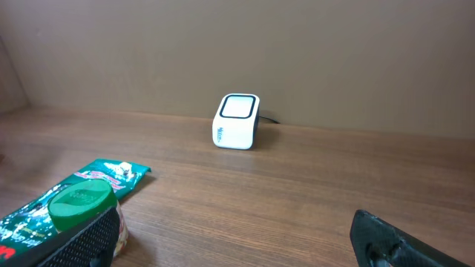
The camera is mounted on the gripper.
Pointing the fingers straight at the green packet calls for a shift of 28 cm left and 18 cm down.
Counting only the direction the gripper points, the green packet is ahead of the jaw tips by 17 cm.
